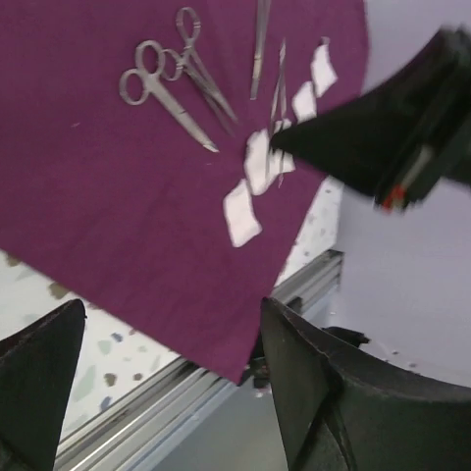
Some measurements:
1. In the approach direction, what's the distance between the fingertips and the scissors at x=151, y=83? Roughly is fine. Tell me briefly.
The scissors at x=151, y=83 is 0.23 m ahead.
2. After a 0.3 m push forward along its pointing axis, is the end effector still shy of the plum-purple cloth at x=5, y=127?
no
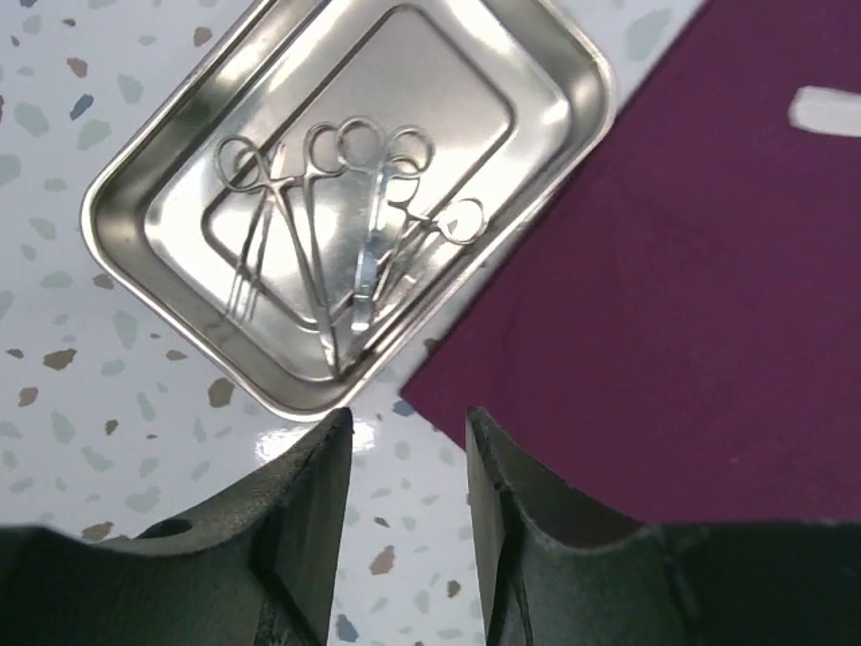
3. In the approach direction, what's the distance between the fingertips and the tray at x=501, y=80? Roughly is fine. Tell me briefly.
The tray at x=501, y=80 is 0.22 m ahead.
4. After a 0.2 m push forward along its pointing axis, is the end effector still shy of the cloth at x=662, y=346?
no
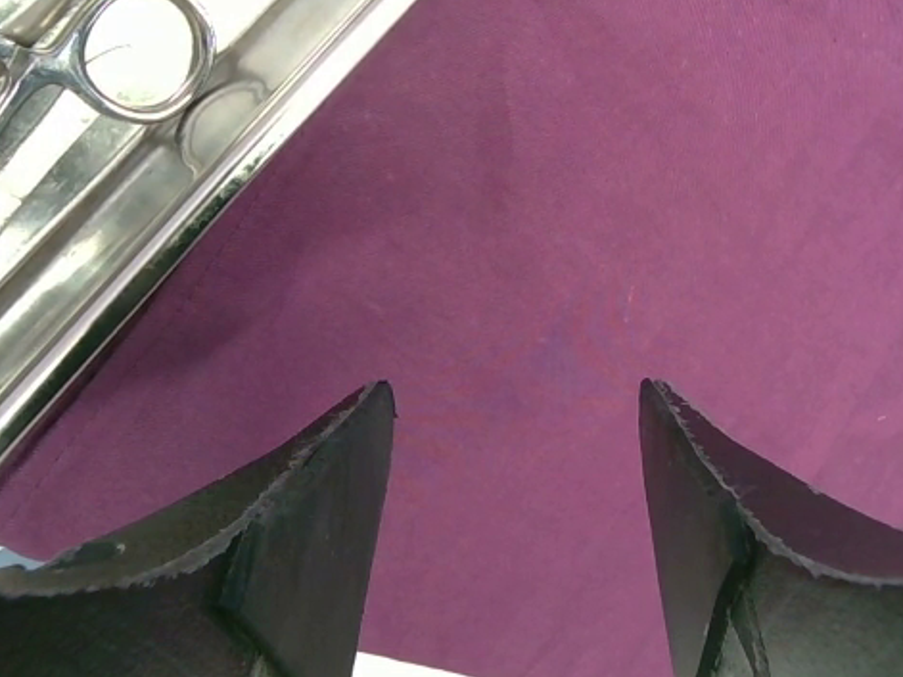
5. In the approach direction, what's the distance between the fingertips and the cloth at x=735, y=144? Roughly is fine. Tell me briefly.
The cloth at x=735, y=144 is 0.12 m ahead.
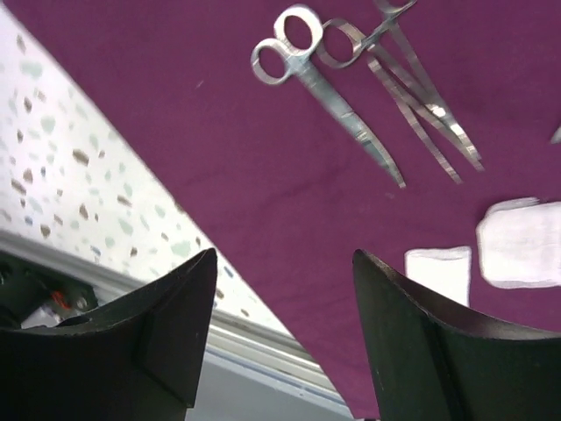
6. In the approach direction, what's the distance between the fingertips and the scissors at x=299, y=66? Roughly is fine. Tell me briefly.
The scissors at x=299, y=66 is 0.13 m ahead.
